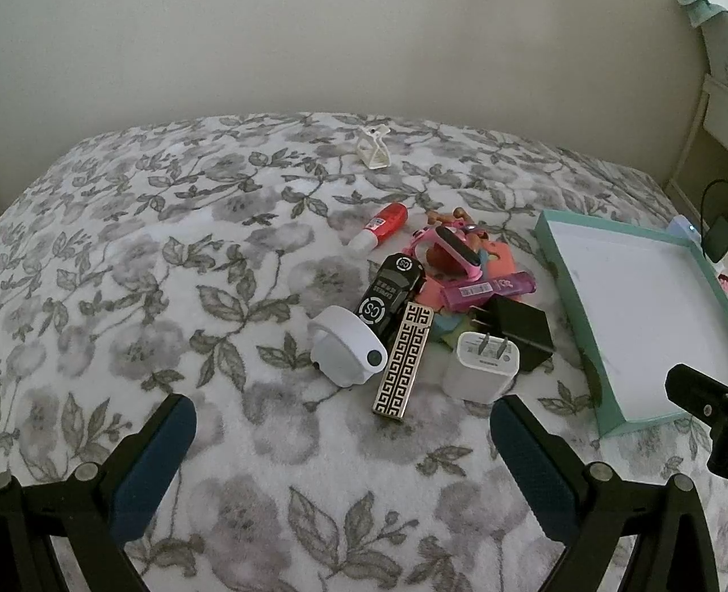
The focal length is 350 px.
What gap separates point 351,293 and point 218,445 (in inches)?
6.19

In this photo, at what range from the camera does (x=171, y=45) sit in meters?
0.467

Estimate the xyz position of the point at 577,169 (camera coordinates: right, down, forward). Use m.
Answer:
(0.353, -0.205, 0.467)

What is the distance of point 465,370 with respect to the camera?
20.4cm

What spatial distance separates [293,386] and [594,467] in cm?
19.9

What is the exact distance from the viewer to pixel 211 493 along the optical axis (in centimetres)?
17.8

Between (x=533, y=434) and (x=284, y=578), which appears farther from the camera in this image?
(x=284, y=578)

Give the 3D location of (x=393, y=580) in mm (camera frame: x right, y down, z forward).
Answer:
(20, 163, 151)

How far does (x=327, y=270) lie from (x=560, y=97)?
1.803 feet

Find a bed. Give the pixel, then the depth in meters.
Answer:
[114,305], 0.268 meters

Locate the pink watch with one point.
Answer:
(450,247)

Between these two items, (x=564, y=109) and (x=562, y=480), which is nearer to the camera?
(x=562, y=480)

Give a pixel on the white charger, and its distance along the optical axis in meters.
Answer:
(478, 368), 0.201 meters

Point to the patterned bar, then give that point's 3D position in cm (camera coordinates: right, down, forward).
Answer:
(402, 358), at (2.5, 4.1, 22.5)

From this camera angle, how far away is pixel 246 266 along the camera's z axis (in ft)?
0.992

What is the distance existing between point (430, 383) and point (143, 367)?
0.220m

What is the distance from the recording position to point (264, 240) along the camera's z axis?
0.326 metres

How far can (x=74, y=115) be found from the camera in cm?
54.6

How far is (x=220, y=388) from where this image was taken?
227 millimetres

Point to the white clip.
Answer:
[371,146]

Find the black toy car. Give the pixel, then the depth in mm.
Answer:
[391, 291], 240 mm

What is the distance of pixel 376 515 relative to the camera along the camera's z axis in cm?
17.8
